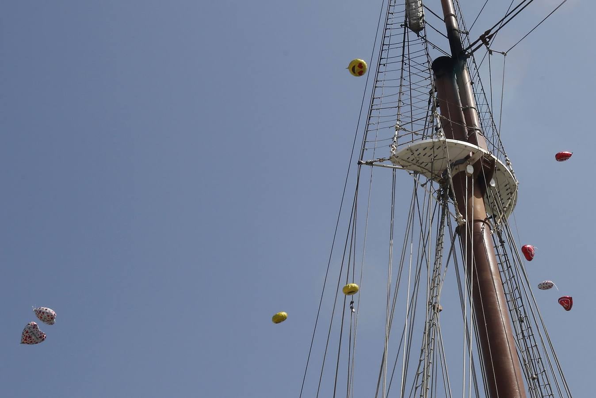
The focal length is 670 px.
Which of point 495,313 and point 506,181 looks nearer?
point 495,313

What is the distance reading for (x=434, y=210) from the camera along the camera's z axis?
17.4 metres

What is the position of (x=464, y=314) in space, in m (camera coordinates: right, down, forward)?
(3.98, 2.77, 16.11)

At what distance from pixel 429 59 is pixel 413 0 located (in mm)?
2629

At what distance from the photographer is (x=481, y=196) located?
55.7ft

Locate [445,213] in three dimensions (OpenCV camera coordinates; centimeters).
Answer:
(375, 38, 1708)

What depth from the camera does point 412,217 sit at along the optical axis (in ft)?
59.9

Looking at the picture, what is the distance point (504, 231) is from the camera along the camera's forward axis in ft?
56.6

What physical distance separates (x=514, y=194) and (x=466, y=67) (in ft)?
15.4

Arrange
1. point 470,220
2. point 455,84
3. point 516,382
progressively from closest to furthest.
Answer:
point 516,382
point 470,220
point 455,84

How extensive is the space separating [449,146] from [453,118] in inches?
81.3

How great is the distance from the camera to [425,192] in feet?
57.8

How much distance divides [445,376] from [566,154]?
7.41m

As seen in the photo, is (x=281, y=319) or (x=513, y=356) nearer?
(x=513, y=356)

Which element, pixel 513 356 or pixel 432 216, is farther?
pixel 432 216

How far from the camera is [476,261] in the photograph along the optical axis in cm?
1520

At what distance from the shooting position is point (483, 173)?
16953mm

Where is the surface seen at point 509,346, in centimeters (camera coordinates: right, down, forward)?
(423, 295, 1342)

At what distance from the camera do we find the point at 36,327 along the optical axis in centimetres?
1892

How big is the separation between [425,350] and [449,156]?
5069 millimetres

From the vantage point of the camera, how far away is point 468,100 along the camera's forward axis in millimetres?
19078

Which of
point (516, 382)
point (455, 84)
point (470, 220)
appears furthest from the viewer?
point (455, 84)

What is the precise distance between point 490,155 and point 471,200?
1483 mm
